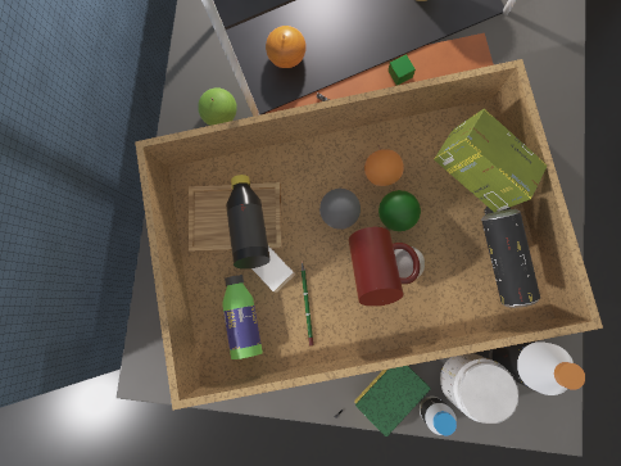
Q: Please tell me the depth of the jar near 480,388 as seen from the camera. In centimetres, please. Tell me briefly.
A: Roughly 68.5 cm from the viewpoint.
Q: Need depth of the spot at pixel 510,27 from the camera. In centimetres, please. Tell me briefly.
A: 87.4 cm from the camera.
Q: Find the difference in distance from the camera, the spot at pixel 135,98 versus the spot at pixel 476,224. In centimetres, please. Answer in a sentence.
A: Depth difference is 25.1 cm.
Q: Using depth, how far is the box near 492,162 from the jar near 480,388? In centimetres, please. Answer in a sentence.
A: They're about 30.8 cm apart.
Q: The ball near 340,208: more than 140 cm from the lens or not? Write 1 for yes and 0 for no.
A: 0
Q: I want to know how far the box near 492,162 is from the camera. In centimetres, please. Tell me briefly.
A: About 67.8 cm from the camera.
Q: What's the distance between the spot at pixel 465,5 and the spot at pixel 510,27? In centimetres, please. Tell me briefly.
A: Around 8.8 cm.
